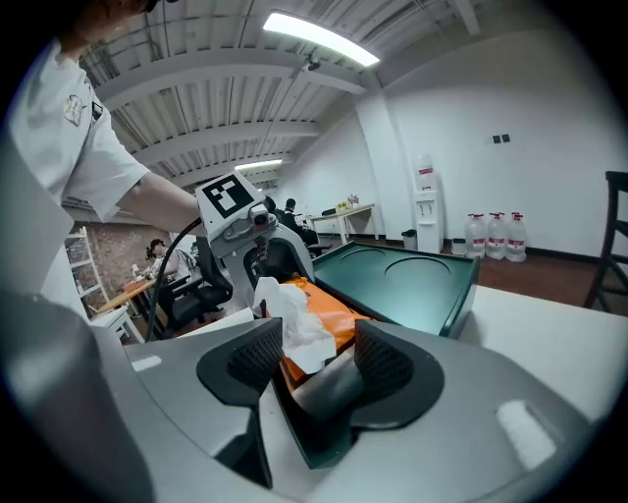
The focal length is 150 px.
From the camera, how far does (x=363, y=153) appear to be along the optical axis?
235.1 centimetres

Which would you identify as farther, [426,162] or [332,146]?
[332,146]

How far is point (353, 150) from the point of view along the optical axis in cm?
248.0

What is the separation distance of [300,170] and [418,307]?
15.182 ft

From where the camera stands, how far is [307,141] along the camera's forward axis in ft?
11.022

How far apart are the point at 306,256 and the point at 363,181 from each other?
112.76 inches

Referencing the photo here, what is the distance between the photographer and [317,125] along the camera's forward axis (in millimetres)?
2870

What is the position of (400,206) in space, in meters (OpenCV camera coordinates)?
(1.323, -0.655, 2.073)

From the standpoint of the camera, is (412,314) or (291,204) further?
(291,204)

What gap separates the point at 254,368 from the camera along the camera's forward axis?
6.3 cm

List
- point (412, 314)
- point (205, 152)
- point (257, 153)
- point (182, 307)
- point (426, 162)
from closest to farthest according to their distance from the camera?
point (412, 314)
point (182, 307)
point (426, 162)
point (205, 152)
point (257, 153)

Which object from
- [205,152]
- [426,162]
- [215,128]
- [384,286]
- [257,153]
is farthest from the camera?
[257,153]

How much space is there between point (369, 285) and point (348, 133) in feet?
10.519

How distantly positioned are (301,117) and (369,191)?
2.193 m

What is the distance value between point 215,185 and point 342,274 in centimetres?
21.6

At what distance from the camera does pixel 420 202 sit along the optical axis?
160.7cm

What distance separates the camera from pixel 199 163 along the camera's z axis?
3050 mm

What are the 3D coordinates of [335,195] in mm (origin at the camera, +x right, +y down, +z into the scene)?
(458, -1244, 3352)

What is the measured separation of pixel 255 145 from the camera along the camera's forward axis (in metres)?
3.310

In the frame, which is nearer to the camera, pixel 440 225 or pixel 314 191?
pixel 440 225

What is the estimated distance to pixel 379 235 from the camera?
2.838m

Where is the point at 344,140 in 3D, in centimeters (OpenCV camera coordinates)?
(58.0, -213.8, 253.0)

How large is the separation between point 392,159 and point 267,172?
4.168m
